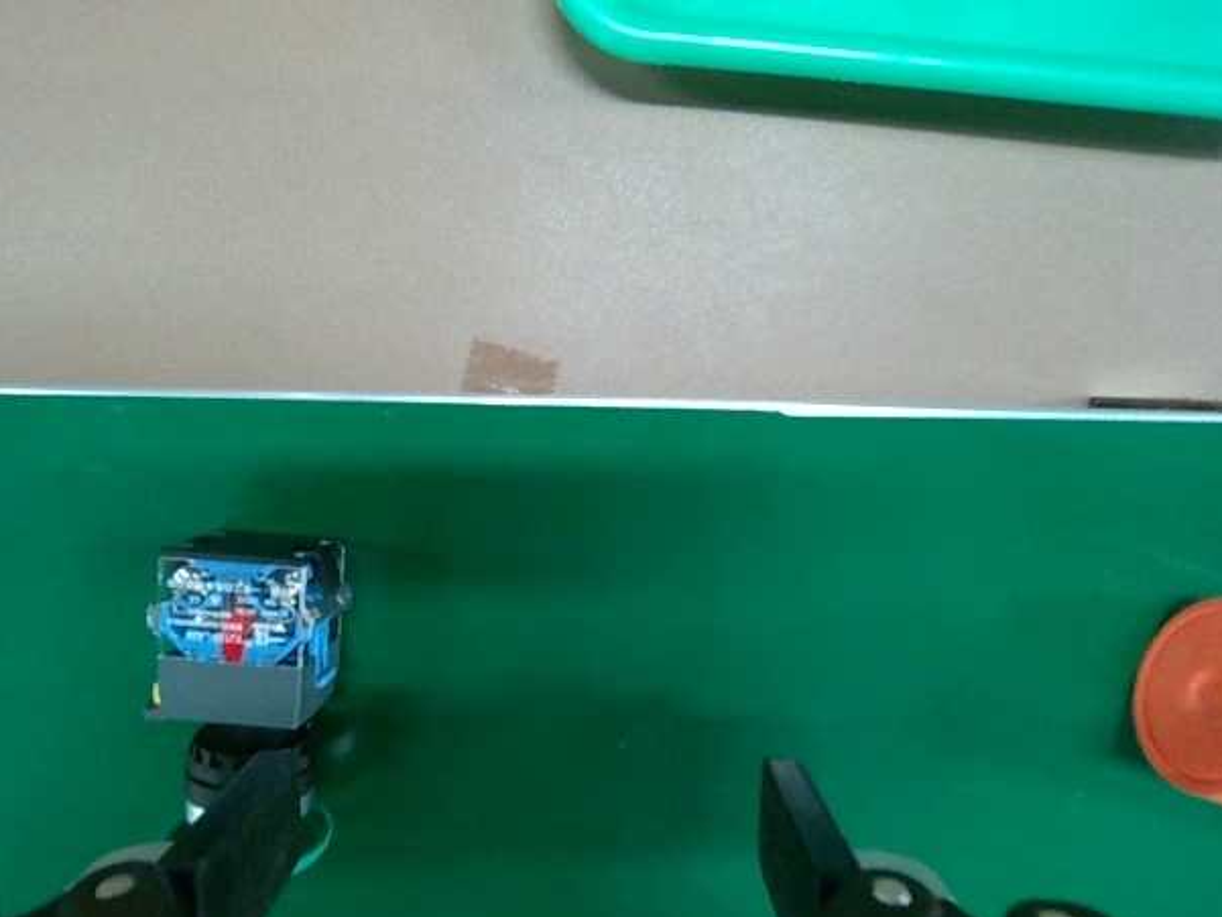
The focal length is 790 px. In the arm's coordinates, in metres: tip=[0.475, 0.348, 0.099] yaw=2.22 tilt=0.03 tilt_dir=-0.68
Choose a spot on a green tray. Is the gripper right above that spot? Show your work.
Green tray: at (1145, 55)
Where the gripper would land: (548, 710)
Offset right in the image ≈ 0.179 m
Offset up in the image ≈ 0.178 m
Image right, in the arm's axes = (cos(yaw), sin(yaw)) = (cos(2.22), sin(2.22)) = (-0.605, 0.797)
Image up, in the arm's axes = (-sin(yaw), cos(yaw)) = (-0.797, -0.605)
Move = offset right * image right + offset up * image up = 0.179 * (-0.605, 0.797) + 0.178 * (-0.797, -0.605) = (-0.250, 0.035) m
New position = tip + move = (0.475, 0.348) + (-0.250, 0.035) = (0.225, 0.383) m
Length of the move = sqrt((-0.250)^2 + 0.035^2) = 0.252 m
Lined up (within 0.02 m)? 0.252 >= 0.02, so no
